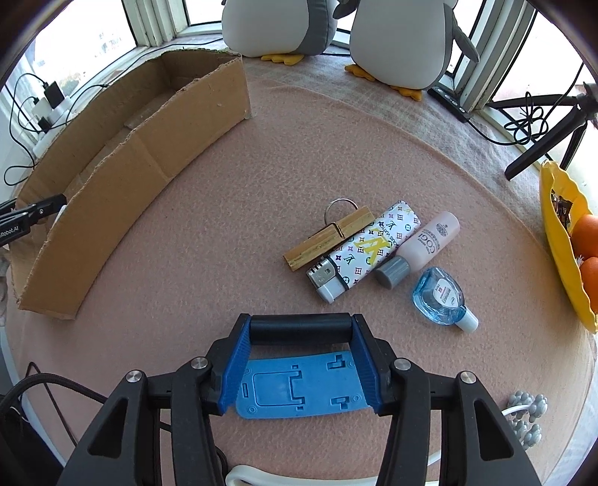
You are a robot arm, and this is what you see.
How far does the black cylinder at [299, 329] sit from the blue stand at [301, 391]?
My estimate is 0.037 m.
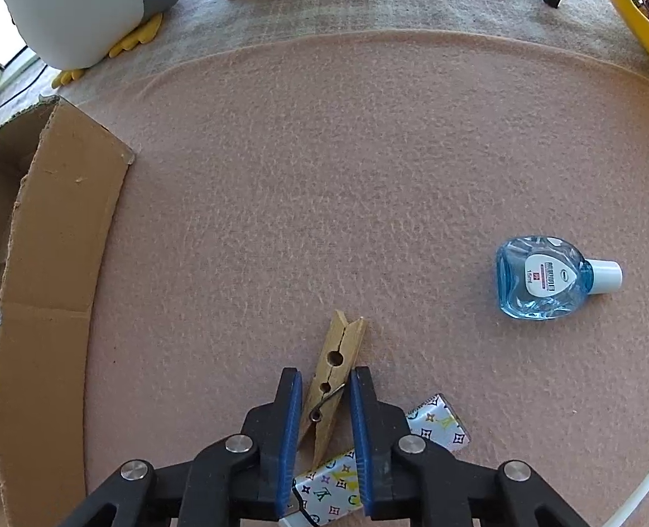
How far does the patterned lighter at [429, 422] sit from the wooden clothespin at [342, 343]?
My estimate is 0.043 m.
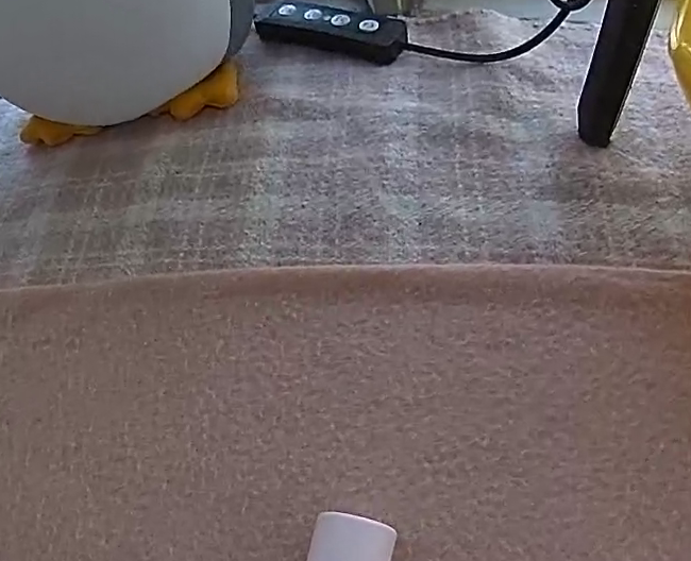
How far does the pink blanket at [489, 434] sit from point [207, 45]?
My estimate is 0.180 m.
